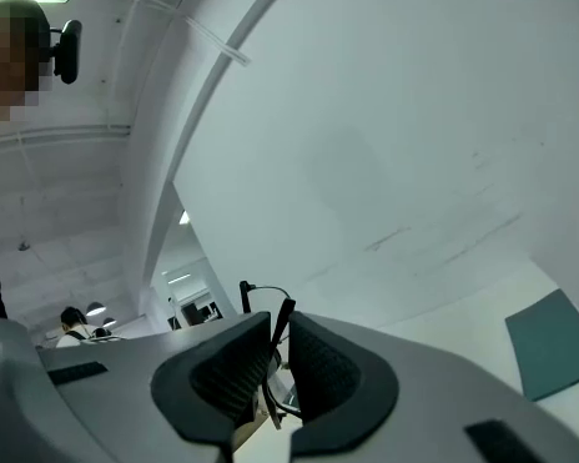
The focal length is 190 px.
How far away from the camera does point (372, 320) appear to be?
0.66m

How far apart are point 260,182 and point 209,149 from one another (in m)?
0.45

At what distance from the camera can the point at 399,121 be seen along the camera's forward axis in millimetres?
452

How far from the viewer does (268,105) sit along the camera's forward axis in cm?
67.9

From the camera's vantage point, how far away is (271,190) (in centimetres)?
78.1

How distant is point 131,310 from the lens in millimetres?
4747

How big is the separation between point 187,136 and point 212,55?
1.749ft

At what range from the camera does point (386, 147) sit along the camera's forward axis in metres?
0.50

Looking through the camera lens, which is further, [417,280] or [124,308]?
[124,308]

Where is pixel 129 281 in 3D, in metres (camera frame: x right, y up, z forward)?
(-4.672, -1.543, 4.393)

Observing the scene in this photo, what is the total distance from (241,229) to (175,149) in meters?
0.77

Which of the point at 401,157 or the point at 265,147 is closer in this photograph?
the point at 401,157

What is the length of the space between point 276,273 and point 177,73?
5.025 feet

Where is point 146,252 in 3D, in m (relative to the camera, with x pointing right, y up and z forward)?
(-1.994, -0.323, 2.231)

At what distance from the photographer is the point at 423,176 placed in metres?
0.46

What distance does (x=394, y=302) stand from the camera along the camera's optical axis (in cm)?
59.2

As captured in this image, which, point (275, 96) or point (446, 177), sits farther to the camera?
point (275, 96)

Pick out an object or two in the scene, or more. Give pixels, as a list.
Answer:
- glasses [280,332]
